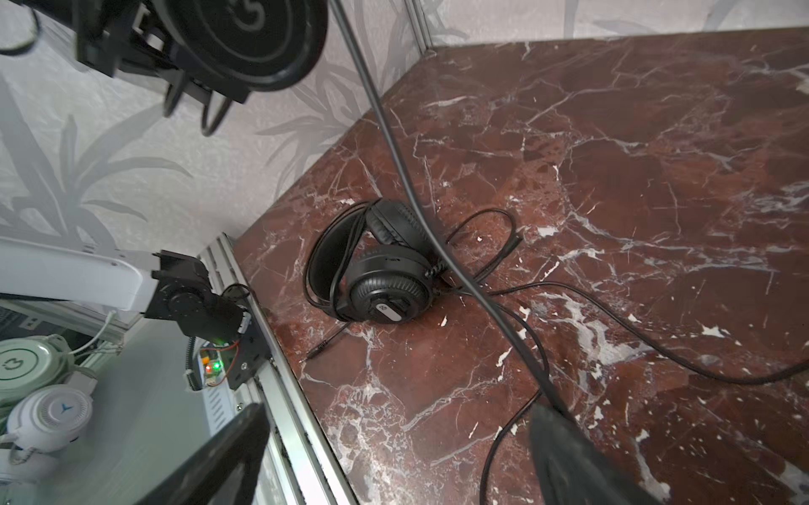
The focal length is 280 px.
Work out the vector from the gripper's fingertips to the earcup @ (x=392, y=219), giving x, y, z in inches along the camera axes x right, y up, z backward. [0.0, 3.4, -9.1]
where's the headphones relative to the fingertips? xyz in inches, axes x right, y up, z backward [-0.2, 0.6, -7.7]
